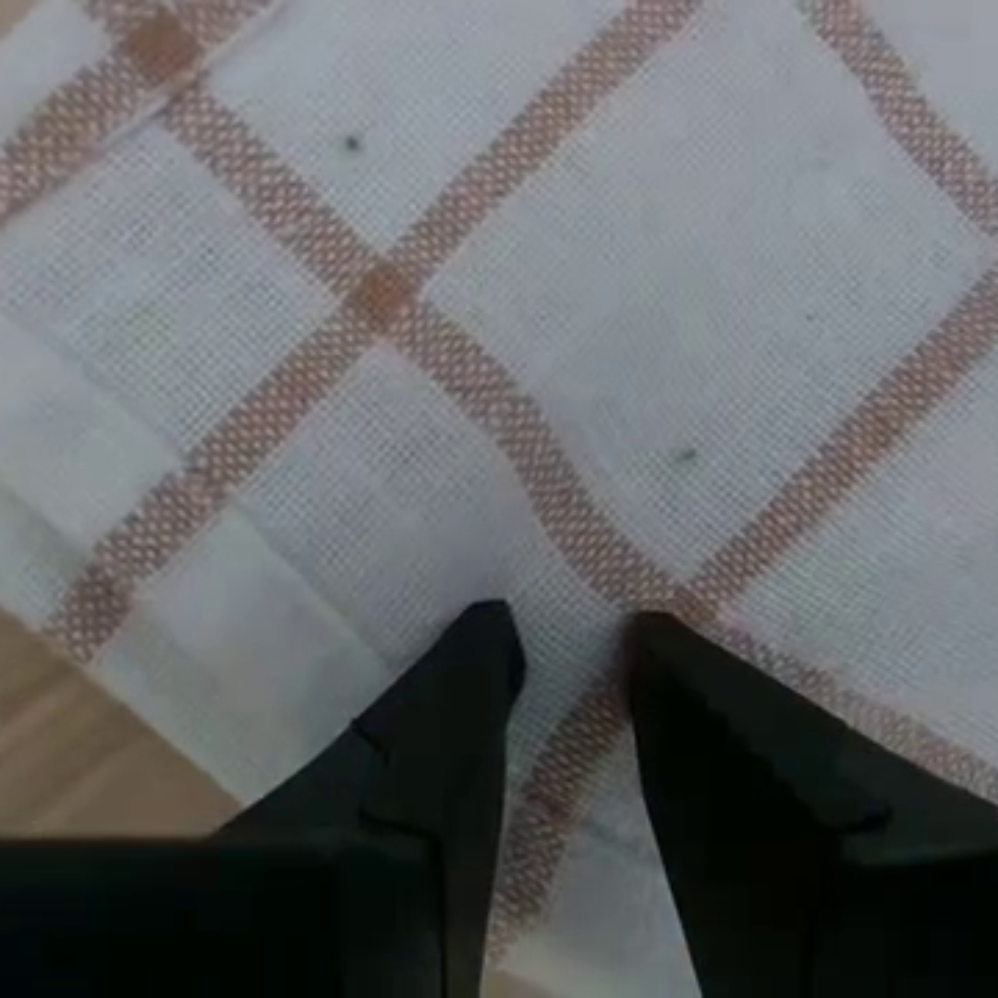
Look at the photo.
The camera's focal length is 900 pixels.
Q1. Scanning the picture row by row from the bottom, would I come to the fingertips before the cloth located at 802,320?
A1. Yes.

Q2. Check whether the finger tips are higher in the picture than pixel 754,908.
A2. Yes.

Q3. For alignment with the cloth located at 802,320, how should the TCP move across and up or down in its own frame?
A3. 2.7 centimetres right / 4.0 centimetres up.

